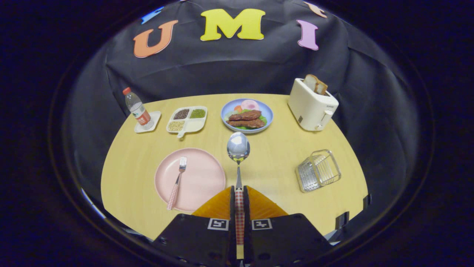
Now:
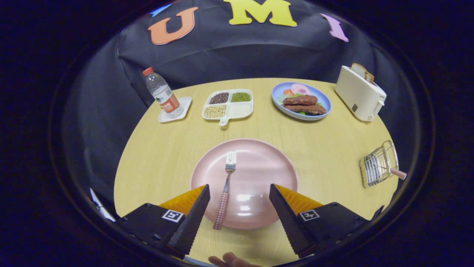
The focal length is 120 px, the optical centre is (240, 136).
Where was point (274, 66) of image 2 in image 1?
[235, 82]
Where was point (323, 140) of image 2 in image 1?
[259, 150]
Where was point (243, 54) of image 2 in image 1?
[208, 71]
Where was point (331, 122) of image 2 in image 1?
[271, 133]
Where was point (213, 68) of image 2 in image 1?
[182, 84]
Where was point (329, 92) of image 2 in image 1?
[280, 105]
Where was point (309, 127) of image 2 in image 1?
[248, 139]
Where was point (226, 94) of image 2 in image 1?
[187, 110]
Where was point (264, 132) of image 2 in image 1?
[209, 143]
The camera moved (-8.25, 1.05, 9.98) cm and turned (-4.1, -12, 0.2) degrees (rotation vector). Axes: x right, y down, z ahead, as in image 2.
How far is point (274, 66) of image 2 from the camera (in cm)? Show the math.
Match in image 1: (235, 82)
Lens distortion: too large to triangulate
Estimated depth: about 52.7 cm
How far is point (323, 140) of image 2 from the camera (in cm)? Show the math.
Match in image 1: (259, 150)
Lens distortion: too large to triangulate
Estimated depth: about 26.4 cm
